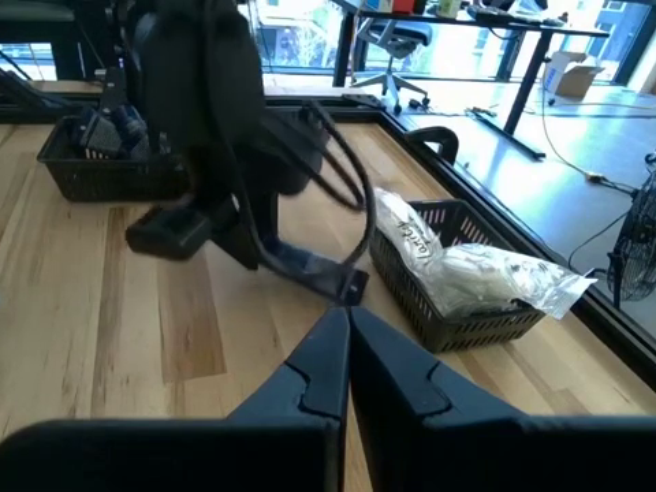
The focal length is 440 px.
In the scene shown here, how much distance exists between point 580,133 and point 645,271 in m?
2.146

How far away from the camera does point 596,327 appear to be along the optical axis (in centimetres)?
39.8

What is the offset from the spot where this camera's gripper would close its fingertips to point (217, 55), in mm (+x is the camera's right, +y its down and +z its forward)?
(-60, -111, 102)

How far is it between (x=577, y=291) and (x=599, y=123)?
4.060 metres

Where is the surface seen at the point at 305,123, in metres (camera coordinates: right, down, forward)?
(-0.015, -0.082, 0.299)

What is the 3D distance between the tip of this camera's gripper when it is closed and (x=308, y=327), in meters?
0.249

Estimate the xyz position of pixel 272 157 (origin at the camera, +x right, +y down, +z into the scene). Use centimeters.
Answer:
(-3.6, -5.8, 28.9)

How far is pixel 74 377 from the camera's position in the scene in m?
0.284

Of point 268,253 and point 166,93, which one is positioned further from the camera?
point 268,253

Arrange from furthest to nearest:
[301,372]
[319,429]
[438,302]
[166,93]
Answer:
[438,302] → [166,93] → [301,372] → [319,429]

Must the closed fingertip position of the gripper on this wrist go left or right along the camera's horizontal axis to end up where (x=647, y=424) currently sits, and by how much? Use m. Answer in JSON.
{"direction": "right", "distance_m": 0.019}

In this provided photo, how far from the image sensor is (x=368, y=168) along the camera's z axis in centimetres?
60.0

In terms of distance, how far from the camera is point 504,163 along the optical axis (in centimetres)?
279.6

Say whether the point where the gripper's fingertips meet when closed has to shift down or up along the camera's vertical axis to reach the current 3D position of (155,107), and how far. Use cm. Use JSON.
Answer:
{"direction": "up", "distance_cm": 8.5}

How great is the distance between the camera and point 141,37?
8.07 inches

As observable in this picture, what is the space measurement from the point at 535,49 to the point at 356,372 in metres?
3.208

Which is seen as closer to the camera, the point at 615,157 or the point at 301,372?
the point at 301,372

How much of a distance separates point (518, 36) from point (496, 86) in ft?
1.376

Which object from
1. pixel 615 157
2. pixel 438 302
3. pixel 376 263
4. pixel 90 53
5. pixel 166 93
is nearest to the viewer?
pixel 166 93

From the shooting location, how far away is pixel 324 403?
0.061 metres

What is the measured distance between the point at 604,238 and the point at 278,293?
2.290m

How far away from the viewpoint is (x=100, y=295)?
345mm

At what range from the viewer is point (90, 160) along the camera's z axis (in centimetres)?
41.6

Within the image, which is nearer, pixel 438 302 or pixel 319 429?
pixel 319 429

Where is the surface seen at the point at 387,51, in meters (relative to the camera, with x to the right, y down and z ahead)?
(0.412, -1.361, 3.109)

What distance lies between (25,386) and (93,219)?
194mm

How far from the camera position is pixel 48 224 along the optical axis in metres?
0.408
